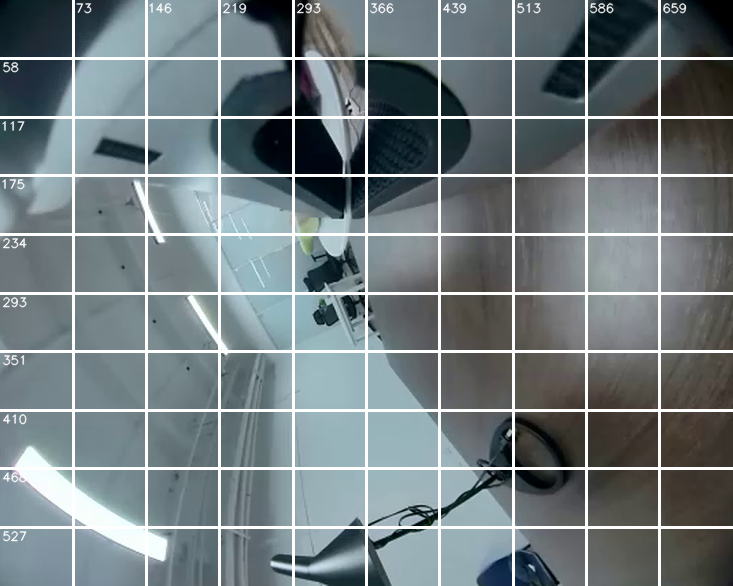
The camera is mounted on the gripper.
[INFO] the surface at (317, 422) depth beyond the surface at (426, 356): 2.26 meters.
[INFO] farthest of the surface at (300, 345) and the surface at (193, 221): The surface at (300, 345).
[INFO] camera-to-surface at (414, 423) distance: 2.36 meters.
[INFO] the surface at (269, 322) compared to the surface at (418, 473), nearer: The surface at (418, 473).
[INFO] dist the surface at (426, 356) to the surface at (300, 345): 4.98 meters.
